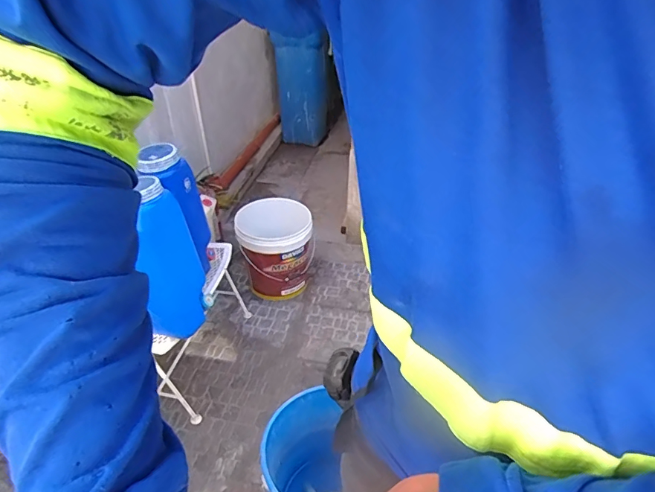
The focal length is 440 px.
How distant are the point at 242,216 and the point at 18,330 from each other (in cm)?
165.1

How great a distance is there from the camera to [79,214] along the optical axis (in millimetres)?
186

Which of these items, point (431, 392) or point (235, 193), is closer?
point (431, 392)

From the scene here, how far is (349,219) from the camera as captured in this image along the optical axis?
7.890ft

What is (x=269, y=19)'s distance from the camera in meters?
0.215

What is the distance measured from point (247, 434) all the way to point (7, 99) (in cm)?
137.8

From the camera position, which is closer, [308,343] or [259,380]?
[259,380]

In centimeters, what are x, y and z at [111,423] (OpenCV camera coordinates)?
(-8.2, 6.8, 16.1)

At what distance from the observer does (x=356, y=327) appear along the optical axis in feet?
5.929

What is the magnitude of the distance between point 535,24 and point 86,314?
18.7 cm

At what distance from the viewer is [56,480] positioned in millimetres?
144

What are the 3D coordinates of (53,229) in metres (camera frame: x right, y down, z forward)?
(-0.110, -0.006, 0.178)

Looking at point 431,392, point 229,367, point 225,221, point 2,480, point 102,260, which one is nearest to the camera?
point 102,260

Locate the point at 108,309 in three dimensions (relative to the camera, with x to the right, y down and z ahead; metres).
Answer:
(-0.092, 0.027, 0.183)

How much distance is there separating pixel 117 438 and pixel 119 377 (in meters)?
0.024

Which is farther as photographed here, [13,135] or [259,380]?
[259,380]

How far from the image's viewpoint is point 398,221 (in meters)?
0.217

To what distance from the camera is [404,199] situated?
0.206 metres

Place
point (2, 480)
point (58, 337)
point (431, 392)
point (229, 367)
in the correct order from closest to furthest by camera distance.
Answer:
point (58, 337) < point (431, 392) < point (2, 480) < point (229, 367)

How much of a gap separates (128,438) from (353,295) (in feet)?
6.068

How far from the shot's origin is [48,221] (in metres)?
0.177

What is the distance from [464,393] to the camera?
0.237 meters

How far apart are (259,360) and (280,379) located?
0.119 m
